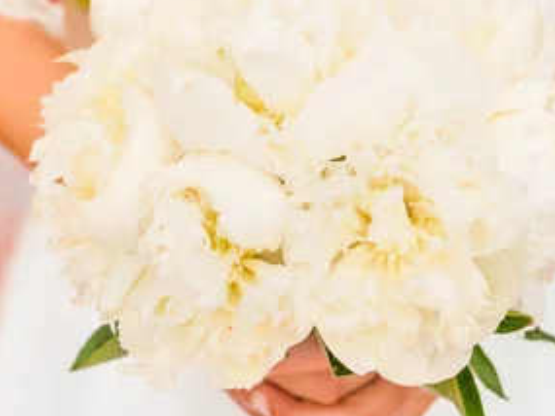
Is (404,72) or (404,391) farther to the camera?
(404,391)

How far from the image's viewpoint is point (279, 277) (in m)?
0.61

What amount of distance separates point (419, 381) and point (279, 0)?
0.23m

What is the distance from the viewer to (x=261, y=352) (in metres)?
0.64

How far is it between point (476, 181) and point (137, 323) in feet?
0.65

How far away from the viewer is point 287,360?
0.78 m

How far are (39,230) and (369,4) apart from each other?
524mm

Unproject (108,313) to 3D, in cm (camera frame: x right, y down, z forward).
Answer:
(-10, 6, 66)

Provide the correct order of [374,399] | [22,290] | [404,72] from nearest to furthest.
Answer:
[404,72] < [374,399] < [22,290]

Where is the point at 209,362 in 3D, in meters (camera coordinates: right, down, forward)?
(-0.04, 0.09, 0.65)

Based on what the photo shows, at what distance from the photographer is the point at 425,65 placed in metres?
0.61

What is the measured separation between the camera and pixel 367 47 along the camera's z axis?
0.61m

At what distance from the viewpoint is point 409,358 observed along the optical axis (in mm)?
645

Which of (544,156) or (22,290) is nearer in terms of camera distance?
(544,156)

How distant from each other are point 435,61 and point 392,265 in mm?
109

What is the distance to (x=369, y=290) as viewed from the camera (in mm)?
609

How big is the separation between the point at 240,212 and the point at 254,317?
2.4 inches

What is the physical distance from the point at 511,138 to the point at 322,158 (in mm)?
107

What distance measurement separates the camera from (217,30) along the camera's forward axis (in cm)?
63

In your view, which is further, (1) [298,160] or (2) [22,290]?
(2) [22,290]

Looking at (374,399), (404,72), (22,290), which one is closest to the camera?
(404,72)

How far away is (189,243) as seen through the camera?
0.60 metres

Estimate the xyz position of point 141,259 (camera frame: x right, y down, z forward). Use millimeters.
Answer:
(-73, 28, 631)
